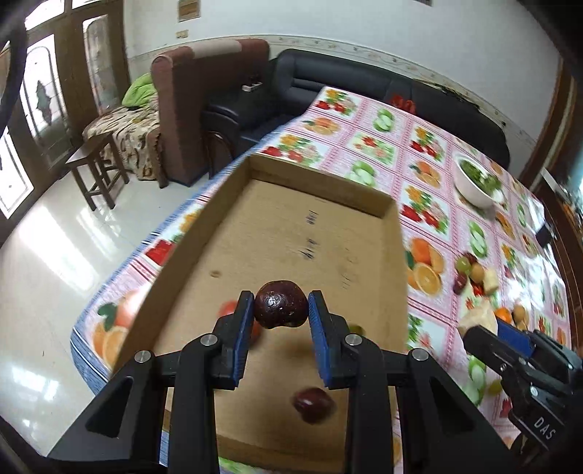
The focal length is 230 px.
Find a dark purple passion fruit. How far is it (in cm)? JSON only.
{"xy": [281, 305], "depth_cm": 11.3}
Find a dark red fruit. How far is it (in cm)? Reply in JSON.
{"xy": [312, 399], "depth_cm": 12.9}
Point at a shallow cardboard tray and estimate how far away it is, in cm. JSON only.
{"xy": [292, 226], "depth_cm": 25.8}
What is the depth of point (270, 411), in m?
0.14
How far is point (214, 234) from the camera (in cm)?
24.0
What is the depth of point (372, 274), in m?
0.23
